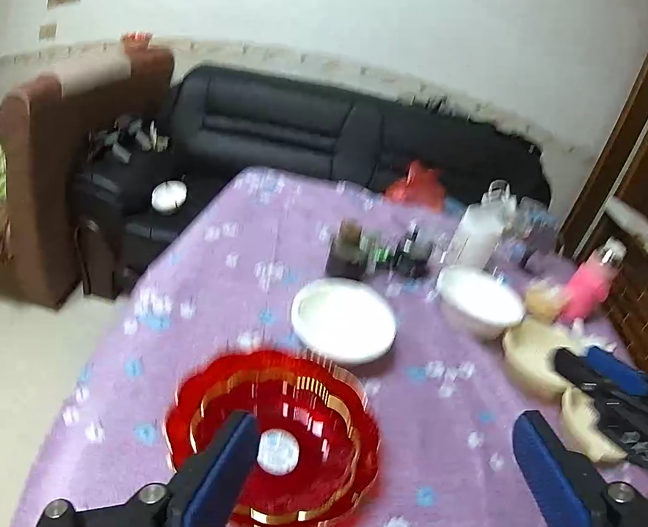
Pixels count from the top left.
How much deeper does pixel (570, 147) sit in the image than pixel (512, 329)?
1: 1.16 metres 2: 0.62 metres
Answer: 1
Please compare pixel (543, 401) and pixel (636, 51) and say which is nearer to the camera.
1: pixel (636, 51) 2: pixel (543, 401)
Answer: 2
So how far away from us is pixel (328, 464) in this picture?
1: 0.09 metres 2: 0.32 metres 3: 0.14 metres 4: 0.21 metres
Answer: 2
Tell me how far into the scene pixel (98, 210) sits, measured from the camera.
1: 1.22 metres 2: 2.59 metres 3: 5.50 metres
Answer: 1
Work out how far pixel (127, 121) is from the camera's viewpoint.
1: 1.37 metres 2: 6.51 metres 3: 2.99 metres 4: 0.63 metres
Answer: 1
